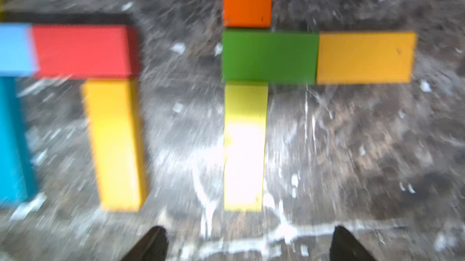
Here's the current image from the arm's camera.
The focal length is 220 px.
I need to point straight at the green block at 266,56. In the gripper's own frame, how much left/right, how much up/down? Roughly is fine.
1 cm right, 5 cm up
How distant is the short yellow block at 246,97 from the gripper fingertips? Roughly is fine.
About 8 cm
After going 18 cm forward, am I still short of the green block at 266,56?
No
